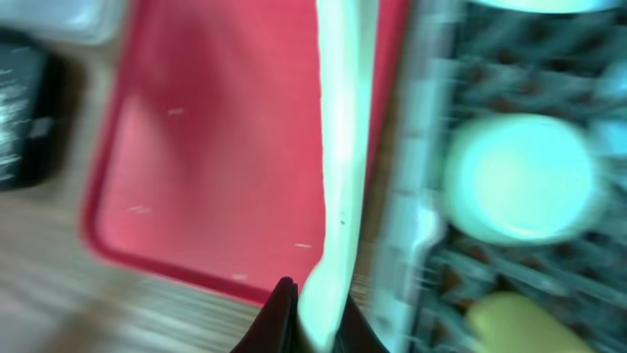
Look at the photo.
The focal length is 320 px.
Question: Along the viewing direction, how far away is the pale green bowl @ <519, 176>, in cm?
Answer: approx. 24.1 centimetres

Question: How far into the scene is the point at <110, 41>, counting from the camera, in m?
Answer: approx. 0.382 metres

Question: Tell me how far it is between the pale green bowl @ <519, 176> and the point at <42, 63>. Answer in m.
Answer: approx. 0.527 metres

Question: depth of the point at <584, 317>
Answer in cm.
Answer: approx. 29.9 centimetres

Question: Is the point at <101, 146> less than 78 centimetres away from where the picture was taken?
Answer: yes

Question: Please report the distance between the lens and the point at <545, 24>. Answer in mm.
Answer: approx. 302 millimetres

